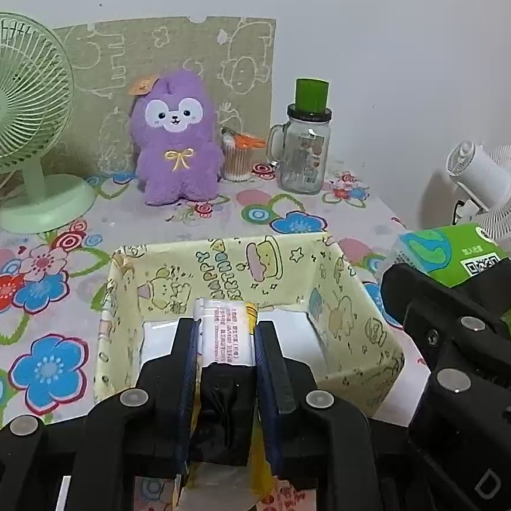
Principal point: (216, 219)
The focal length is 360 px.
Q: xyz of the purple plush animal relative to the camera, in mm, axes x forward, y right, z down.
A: (524, -60, -114)
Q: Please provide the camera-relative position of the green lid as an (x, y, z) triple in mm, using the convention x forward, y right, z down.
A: (498, 134, -218)
